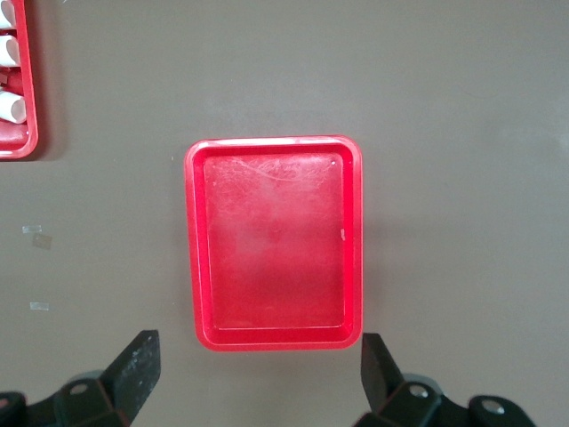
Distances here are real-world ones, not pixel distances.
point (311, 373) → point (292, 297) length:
138mm
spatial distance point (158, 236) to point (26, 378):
351mm
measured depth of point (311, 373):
582mm
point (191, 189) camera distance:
518mm
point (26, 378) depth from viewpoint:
593mm
